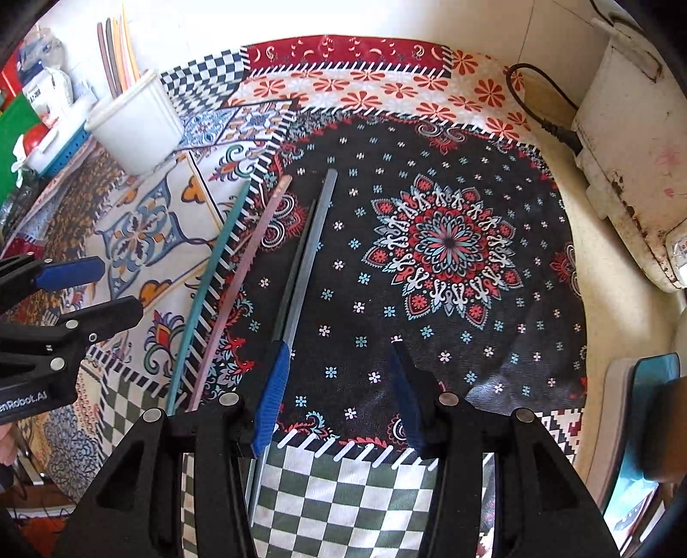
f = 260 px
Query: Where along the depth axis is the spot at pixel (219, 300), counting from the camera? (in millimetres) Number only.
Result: 152
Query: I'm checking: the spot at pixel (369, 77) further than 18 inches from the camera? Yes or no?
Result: No.
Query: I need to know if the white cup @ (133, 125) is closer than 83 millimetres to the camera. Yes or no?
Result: No.
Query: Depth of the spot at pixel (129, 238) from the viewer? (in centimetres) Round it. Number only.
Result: 18
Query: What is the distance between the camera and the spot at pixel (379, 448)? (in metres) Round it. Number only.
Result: 0.12
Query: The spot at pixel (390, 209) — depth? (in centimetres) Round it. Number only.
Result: 16
